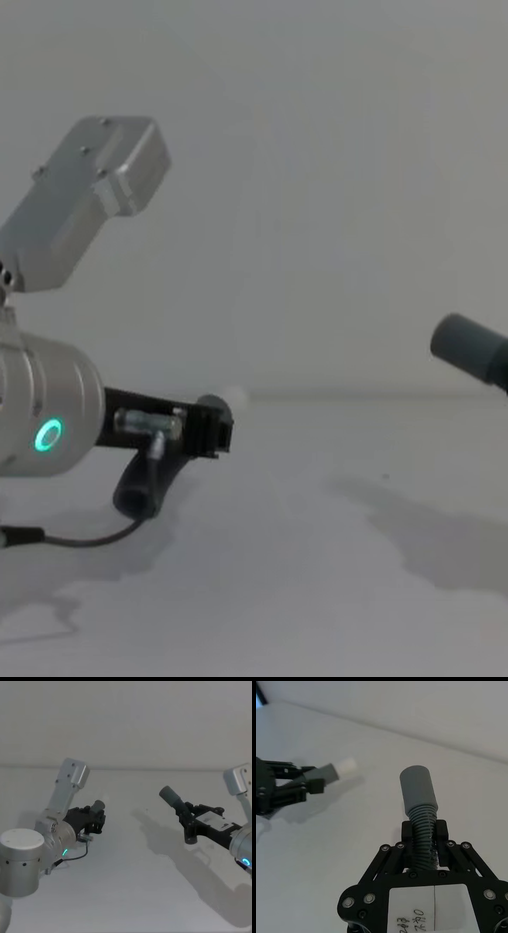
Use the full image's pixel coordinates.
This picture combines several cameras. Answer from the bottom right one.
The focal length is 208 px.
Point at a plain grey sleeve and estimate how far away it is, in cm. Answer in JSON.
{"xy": [418, 789], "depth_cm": 18.6}
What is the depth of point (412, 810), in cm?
18.2
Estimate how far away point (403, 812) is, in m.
0.31
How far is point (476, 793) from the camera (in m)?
0.34
